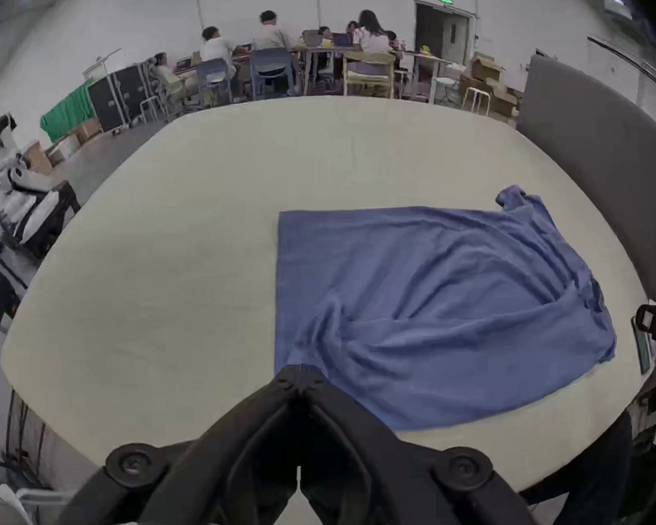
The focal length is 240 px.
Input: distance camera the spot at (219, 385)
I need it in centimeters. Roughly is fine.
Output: 25 centimeters
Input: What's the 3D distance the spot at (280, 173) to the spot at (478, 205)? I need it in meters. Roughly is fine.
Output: 0.47 meters
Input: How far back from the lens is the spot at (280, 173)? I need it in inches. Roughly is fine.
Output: 21 inches
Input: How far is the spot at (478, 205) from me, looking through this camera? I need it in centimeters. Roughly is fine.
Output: 47 centimeters
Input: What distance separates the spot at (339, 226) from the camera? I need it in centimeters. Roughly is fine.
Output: 42 centimeters
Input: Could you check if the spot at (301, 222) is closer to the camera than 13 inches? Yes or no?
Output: no
